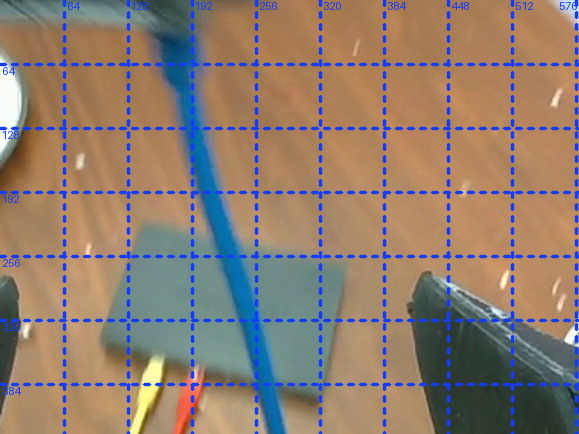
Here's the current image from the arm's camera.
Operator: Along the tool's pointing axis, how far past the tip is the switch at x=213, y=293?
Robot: Approx. 19.2 centimetres.
